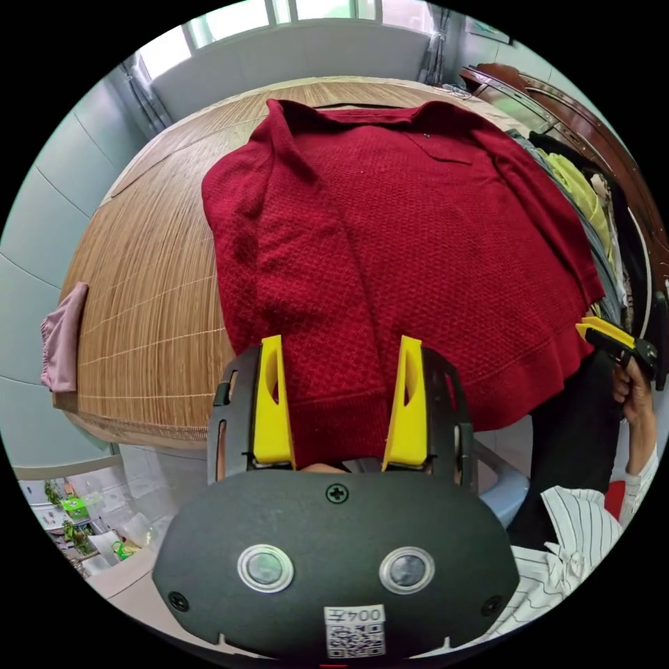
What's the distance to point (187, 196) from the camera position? It's roughly 24.7 centimetres from the lens.
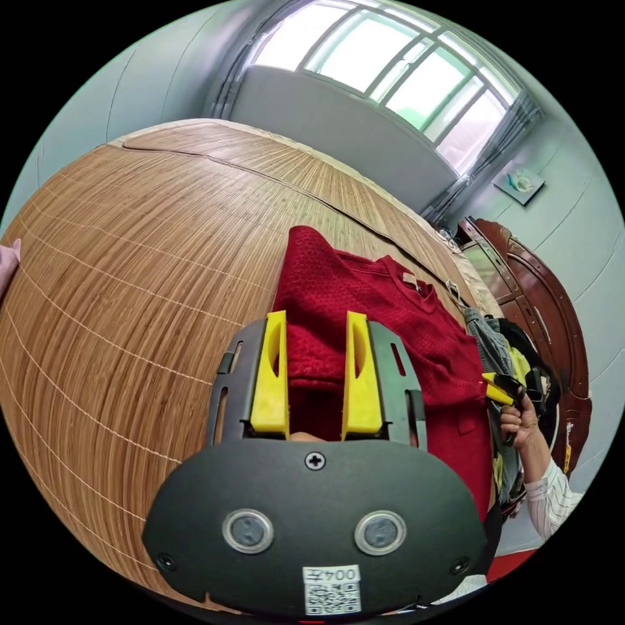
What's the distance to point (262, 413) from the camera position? It's roughly 6.4 centimetres from the lens.
